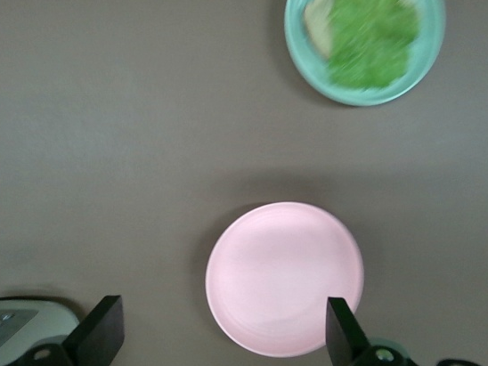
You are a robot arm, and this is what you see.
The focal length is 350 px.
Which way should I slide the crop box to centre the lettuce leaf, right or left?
right
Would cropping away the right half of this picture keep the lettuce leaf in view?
no
